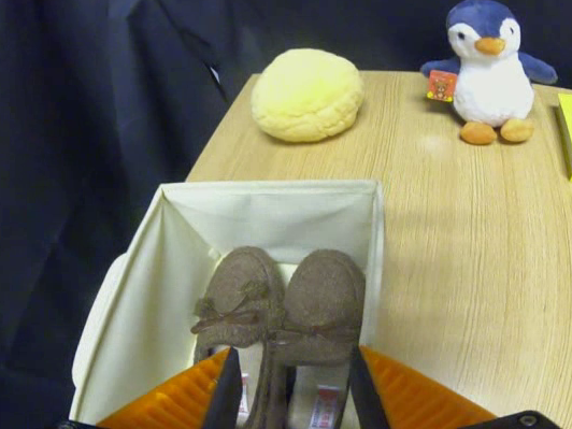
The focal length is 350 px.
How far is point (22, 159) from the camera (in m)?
0.538
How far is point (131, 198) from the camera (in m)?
0.846
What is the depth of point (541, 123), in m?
0.447
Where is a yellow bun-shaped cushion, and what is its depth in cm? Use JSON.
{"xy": [309, 95], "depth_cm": 44.6}
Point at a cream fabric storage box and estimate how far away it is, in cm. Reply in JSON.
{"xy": [156, 261], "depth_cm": 29.1}
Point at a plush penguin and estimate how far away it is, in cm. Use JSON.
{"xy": [488, 81], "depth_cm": 39.2}
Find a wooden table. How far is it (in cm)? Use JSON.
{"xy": [512, 283], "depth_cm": 33.6}
